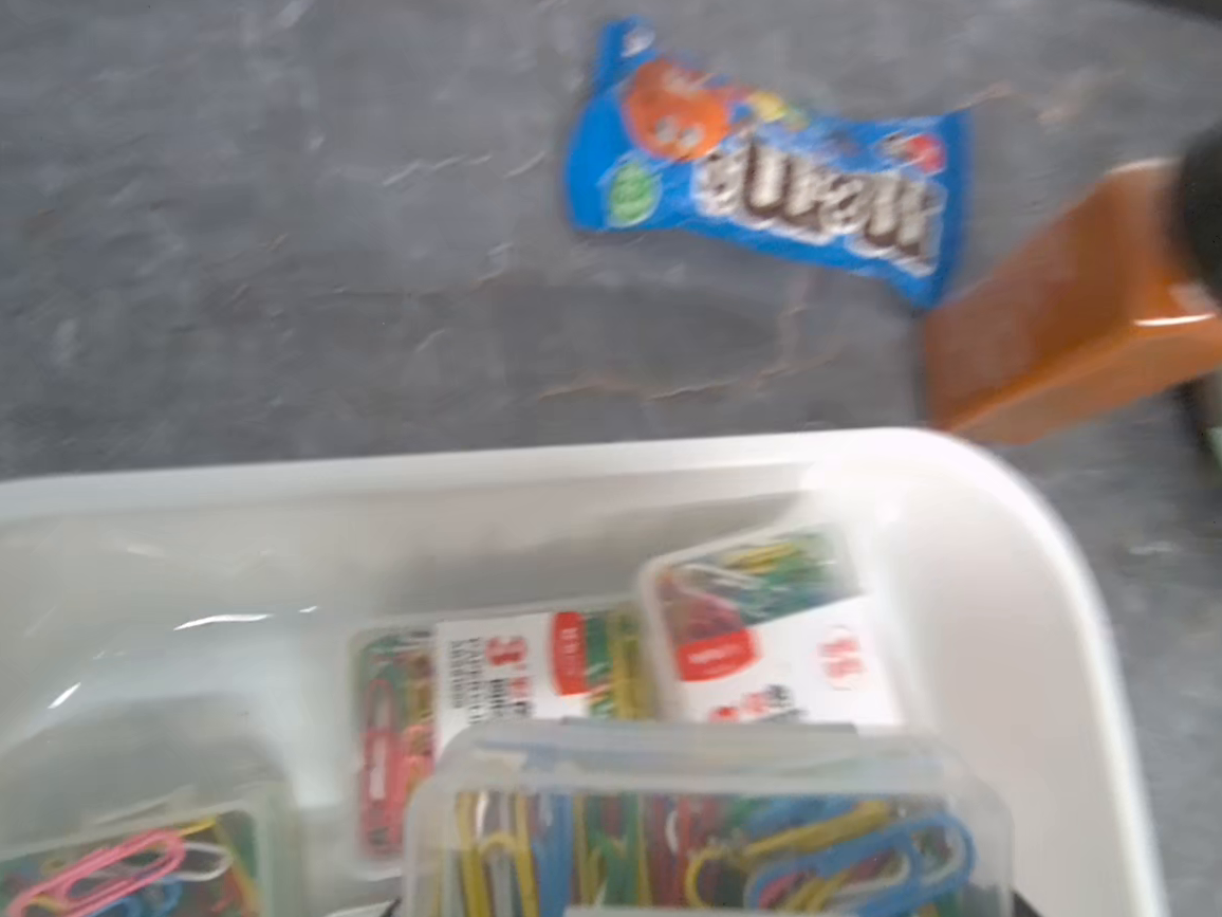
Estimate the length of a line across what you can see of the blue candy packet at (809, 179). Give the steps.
Actual span ≈ 12.6 cm
Edge pixels: (582, 115), (962, 223)
Span in the image = √((962 − 582)² + (223 − 115)²) = 395 px
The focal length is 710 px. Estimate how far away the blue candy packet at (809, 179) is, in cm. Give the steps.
Distance = focal length × actual span / span in the image = 710 × 12.6 / 395 = 22.6 cm
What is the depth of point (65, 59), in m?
0.178
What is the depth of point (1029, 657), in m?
0.175
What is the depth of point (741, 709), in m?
0.147
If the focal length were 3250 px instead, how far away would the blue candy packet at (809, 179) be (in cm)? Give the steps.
Distance = focal length × actual span / span in the image = 3250 × 12.6 / 395 = 103.7 cm
